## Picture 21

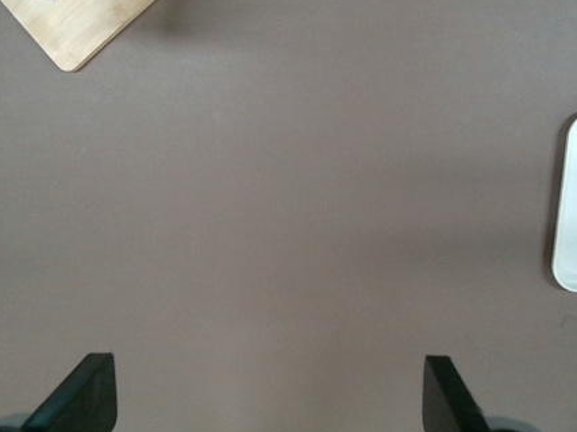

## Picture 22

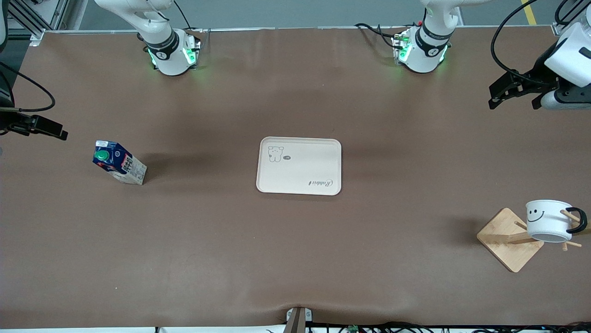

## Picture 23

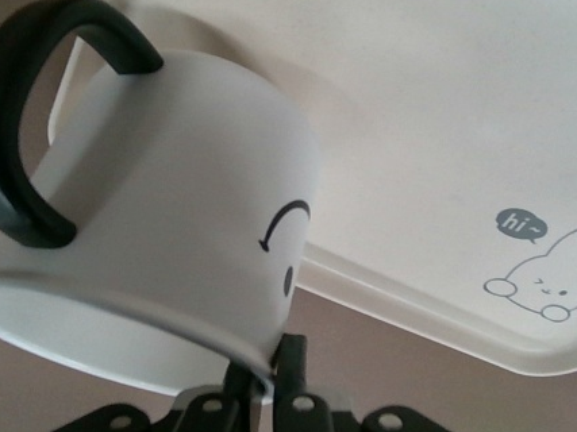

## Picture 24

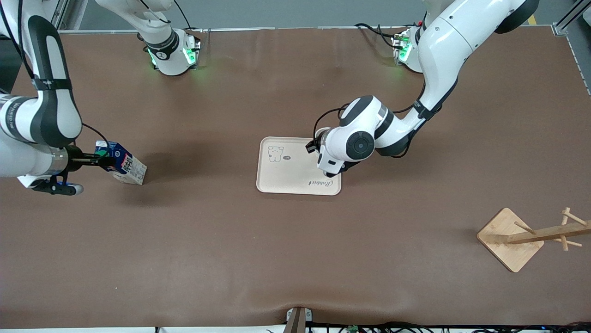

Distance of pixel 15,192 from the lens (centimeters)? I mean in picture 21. The camera is 64.1 centimetres from pixel 15,192.
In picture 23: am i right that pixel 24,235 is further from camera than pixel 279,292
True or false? false
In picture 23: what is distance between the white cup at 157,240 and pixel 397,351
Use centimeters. They're about 22.3 centimetres apart.
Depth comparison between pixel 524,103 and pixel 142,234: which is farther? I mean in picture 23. Pixel 524,103 is deeper.
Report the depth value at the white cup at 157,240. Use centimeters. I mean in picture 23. Estimated at 12.0 centimetres.
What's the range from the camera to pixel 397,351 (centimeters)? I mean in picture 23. That's 30.9 centimetres.
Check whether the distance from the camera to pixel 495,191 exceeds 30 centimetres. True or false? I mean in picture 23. false
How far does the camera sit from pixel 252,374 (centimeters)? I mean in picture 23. Estimated at 14.0 centimetres.
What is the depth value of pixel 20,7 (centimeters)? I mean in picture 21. The depth is 58.8 centimetres.
